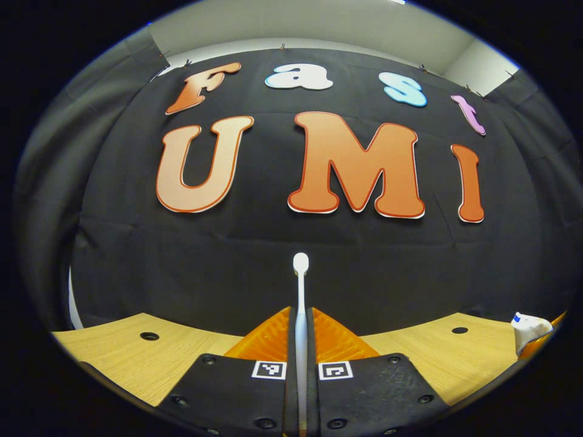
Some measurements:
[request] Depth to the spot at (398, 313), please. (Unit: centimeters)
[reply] Approx. 46.6 centimeters.
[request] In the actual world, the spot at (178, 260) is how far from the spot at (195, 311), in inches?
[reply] Approx. 6.9 inches.
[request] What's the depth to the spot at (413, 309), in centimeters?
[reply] Approx. 45.8 centimeters.
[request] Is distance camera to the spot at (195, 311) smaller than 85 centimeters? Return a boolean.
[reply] True
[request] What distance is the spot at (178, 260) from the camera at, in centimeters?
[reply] Approx. 47.0 centimeters.
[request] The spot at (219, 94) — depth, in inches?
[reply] Approx. 21.0 inches.
